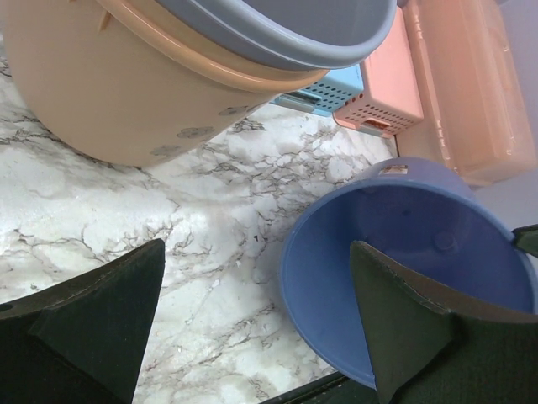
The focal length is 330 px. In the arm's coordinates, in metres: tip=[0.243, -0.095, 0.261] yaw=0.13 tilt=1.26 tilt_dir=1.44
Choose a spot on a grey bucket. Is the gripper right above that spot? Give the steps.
Grey bucket: pixel (281, 34)
Spot straight below the gripper: (114, 281)
Offset right in the picture ~ -0.010 m (measured in the arm's xy plane; from this camera angle, the point appears right of the landing spot)
Offset up in the picture ~ 0.090 m
Picture right, in the arm's axes = (cos(yaw), sin(yaw)) = (cos(0.13), sin(0.13)) = (0.992, 0.130)
Picture up, in the arm's axes = (-sin(yaw), cos(yaw)) = (-0.130, 0.992)
Move = offset right * picture right + offset up * picture up = -0.010 * (0.992, 0.130) + 0.090 * (-0.130, 0.992) = (-0.022, 0.088) m
Target = tip + move = (0.243, -0.095) + (-0.022, 0.088) = (0.221, -0.007) m
Length of the move = sqrt((-0.022)**2 + 0.088**2) = 0.091 m
Lined up (within 0.02 m)? 0.091 >= 0.02, so no
